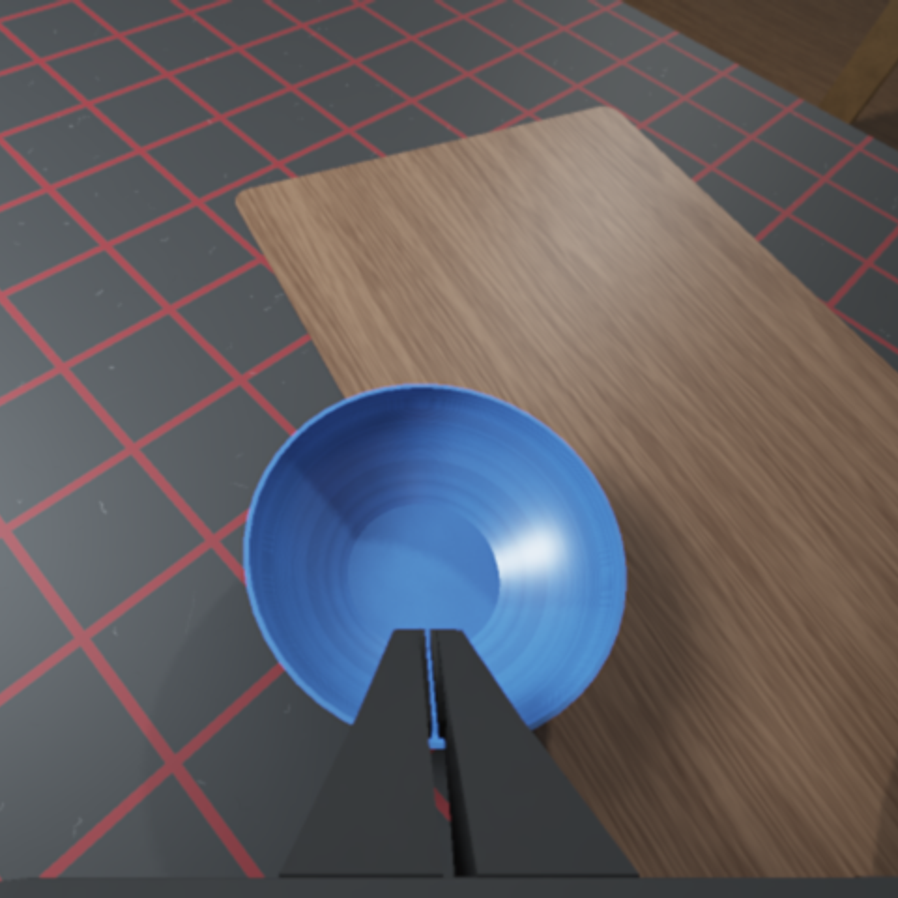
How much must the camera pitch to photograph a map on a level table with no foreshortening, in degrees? 32 degrees
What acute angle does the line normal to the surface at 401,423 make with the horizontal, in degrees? 39 degrees
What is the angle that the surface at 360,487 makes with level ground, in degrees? 35 degrees
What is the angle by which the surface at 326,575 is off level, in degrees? 33 degrees
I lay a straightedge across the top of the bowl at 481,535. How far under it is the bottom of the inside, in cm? 3.1 cm
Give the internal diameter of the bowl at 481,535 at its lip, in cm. 11.1 cm
